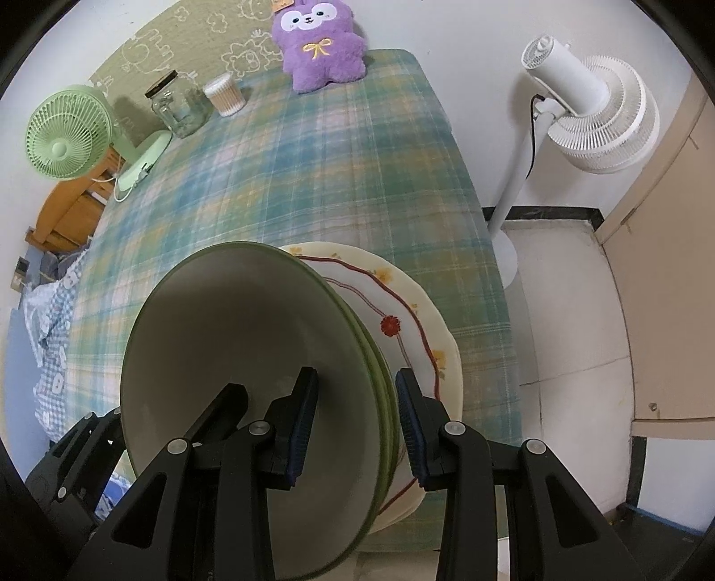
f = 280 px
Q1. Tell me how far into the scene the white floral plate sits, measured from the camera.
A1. It's roughly 15.1 cm from the lens.

